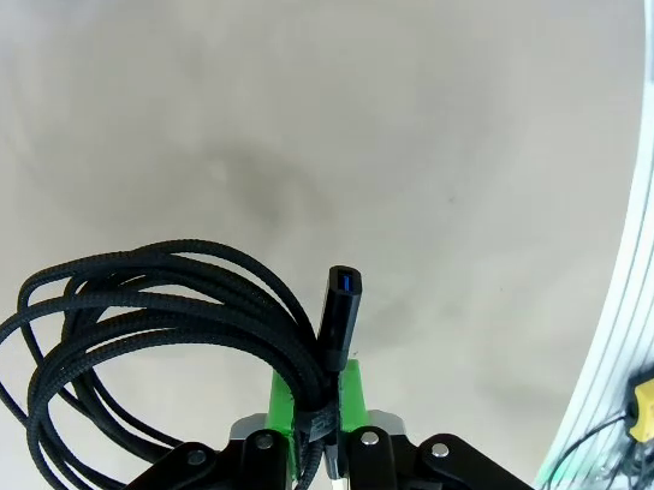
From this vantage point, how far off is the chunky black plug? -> ~12.5 cm
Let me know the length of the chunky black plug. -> ~3.4 cm
